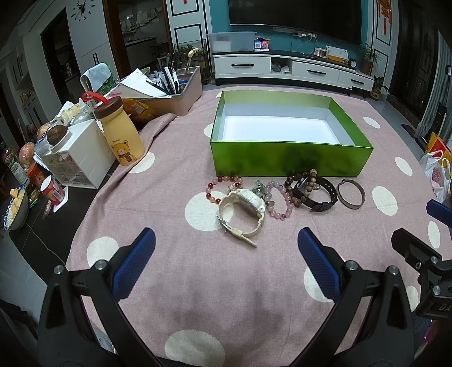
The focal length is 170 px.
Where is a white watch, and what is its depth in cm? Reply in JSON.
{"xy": [245, 196], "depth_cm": 21.6}
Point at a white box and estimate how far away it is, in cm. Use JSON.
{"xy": [80, 161], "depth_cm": 24.8}
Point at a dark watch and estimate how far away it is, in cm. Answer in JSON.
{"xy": [310, 180], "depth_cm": 23.3}
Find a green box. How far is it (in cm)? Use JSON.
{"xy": [314, 134], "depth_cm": 35.5}
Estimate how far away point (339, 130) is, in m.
0.33
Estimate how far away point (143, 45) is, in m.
2.32
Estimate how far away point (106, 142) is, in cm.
31.7
